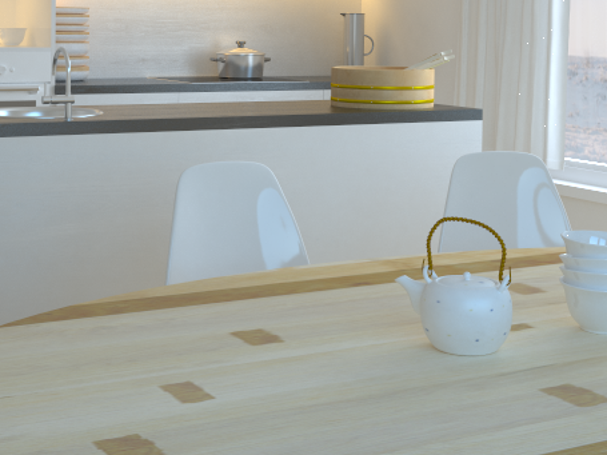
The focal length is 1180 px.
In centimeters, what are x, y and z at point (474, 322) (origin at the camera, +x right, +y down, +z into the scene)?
(27, 14, 188)

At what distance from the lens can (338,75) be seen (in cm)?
420

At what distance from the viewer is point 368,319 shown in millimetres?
2134

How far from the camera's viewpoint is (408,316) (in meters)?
2.16

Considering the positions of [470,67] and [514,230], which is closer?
[514,230]

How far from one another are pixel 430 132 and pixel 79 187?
1.28 m

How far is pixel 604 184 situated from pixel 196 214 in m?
2.82

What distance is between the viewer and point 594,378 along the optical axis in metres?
1.82

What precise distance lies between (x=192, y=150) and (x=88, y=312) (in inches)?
61.3

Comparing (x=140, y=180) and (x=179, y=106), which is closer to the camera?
(x=140, y=180)

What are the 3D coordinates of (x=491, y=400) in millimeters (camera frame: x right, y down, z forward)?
(261, 237, 1701)

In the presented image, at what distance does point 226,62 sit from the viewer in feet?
19.9

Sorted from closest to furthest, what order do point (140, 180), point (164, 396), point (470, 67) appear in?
point (164, 396), point (140, 180), point (470, 67)

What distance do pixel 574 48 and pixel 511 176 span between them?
2.27 meters

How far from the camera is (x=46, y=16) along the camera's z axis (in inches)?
207

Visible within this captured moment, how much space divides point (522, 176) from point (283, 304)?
1275mm

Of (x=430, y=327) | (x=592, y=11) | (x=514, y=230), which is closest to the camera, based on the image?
(x=430, y=327)

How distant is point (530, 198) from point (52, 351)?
68.8 inches

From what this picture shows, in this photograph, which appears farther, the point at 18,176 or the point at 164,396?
the point at 18,176

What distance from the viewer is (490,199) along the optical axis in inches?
129

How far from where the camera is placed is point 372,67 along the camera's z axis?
446cm

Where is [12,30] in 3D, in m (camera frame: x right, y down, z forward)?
(-1.34, -0.90, 5.35)

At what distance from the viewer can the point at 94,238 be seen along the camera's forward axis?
354 cm
